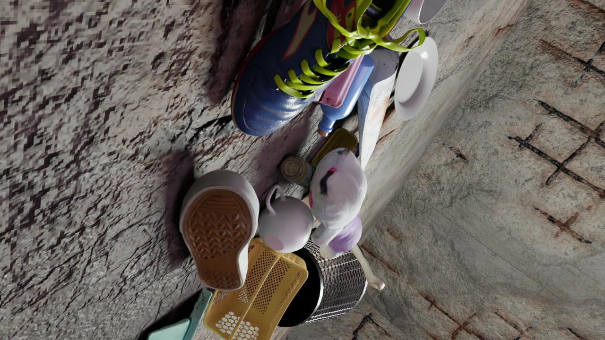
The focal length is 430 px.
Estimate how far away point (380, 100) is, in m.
0.708
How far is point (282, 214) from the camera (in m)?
0.678
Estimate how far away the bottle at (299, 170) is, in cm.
69.7
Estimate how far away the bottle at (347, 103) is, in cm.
60.8
